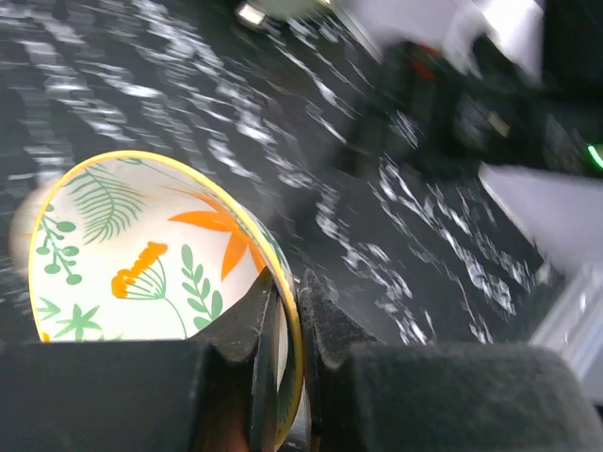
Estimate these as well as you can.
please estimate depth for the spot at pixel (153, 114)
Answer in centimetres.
42.6 cm.

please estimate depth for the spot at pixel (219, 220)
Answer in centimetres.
16.2 cm.

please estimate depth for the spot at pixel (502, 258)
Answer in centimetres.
52.1 cm.

